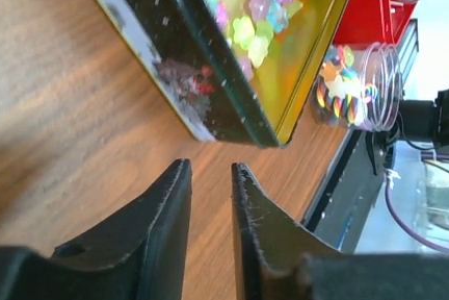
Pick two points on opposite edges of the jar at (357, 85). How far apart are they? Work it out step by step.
Actual span ≈ 7.9 cm
Edges: (351, 127), (364, 45)
Apparent span = √((364 - 351)² + (127 - 45)²) = 83 px
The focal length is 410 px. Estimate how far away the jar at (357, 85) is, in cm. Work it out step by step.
Distance = focal length × actual span / apparent span = 410 × 7.9 / 83 = 39.0 cm
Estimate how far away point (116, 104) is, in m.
0.188
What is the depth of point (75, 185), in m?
0.171
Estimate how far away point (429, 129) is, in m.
0.563
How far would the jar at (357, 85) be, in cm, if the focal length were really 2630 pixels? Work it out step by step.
Distance = focal length × actual span / apparent span = 2630 × 7.9 / 83 = 250.3 cm
